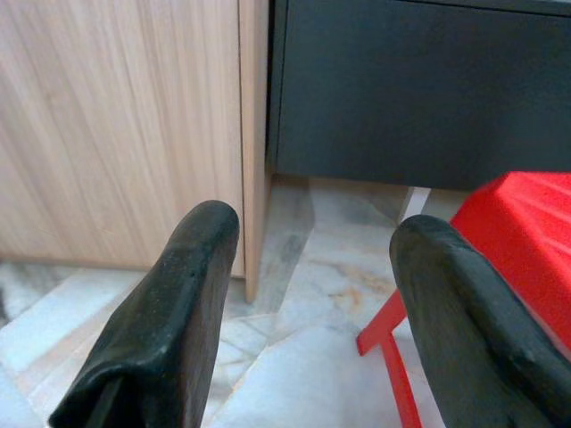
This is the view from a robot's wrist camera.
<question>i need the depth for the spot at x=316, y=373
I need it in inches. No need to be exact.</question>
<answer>26 in</answer>
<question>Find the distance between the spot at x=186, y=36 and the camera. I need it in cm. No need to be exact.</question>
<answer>39 cm</answer>
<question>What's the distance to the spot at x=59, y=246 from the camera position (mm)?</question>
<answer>665 mm</answer>
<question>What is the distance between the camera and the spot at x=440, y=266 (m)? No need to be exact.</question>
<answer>0.08 m</answer>
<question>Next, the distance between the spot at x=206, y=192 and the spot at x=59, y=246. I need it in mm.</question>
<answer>333 mm</answer>
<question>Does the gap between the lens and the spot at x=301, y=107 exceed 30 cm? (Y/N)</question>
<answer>Y</answer>
